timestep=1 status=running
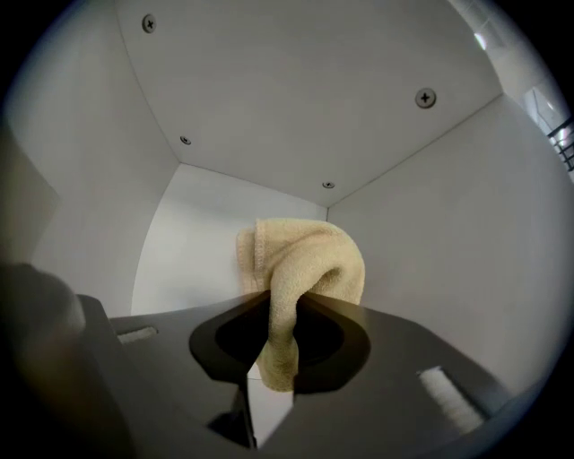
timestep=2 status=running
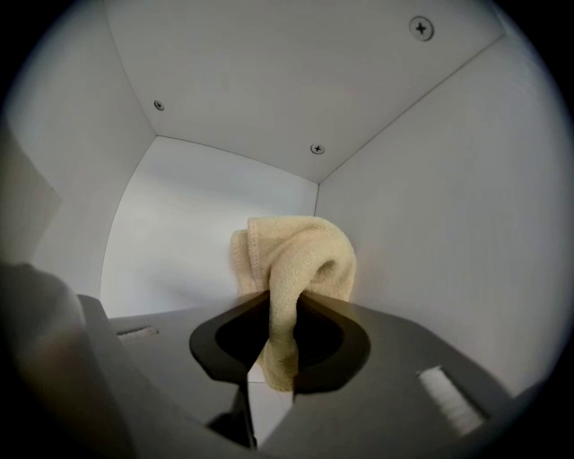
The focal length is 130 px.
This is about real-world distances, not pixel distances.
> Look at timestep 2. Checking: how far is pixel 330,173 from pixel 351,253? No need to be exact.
About 0.11 m.
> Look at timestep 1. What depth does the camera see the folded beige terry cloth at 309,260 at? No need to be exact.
About 0.09 m.
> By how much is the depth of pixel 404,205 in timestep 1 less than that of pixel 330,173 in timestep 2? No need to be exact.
0.07 m.
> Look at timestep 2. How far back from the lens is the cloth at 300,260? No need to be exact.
About 0.09 m.
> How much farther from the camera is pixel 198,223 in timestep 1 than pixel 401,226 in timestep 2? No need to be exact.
0.10 m.
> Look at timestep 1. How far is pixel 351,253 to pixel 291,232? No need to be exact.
About 0.05 m.
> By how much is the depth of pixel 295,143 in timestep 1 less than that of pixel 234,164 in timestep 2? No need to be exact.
0.05 m.
